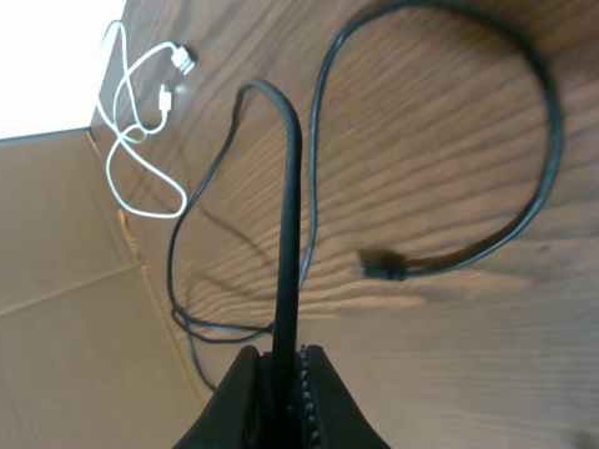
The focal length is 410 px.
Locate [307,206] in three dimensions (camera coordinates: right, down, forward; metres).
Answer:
(0.005, -0.013, 0.282)

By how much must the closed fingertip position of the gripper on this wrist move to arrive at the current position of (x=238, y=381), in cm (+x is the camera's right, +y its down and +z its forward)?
(-0.6, -0.5, -2.2)

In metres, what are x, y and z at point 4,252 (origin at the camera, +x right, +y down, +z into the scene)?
(-0.384, 0.036, 0.507)

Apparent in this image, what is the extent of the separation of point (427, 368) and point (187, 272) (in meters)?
0.312

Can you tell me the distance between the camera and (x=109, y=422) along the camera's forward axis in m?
0.522

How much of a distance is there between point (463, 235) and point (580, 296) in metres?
0.054

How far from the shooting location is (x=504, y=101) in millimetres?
172

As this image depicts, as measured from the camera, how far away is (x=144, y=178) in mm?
493

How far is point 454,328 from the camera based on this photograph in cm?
22.3

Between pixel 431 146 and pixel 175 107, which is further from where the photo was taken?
pixel 175 107

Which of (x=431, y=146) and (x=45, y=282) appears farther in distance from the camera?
(x=45, y=282)

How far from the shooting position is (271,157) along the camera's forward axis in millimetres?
296

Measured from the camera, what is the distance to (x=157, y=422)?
1.818ft

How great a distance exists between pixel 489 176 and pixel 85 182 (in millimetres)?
570

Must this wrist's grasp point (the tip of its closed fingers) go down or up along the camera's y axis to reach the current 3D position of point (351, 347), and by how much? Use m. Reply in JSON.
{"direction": "down", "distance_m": 0.054}

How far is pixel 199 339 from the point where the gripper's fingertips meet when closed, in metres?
0.449

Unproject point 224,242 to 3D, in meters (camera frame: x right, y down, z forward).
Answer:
(-0.073, 0.017, 0.388)

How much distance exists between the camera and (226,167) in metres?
0.346

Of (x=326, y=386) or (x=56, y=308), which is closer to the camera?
(x=326, y=386)

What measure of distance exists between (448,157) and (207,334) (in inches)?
14.95

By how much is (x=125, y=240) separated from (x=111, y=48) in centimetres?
27.3

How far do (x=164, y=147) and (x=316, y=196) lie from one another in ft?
0.738

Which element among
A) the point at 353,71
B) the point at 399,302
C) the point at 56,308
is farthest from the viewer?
the point at 56,308

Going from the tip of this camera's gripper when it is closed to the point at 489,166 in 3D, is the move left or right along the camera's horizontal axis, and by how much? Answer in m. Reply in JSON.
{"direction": "right", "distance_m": 0.089}

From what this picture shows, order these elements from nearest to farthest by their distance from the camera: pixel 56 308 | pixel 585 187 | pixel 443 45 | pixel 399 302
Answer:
1. pixel 585 187
2. pixel 443 45
3. pixel 399 302
4. pixel 56 308

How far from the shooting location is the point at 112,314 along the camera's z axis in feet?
1.839

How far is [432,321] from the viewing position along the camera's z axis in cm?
23.2
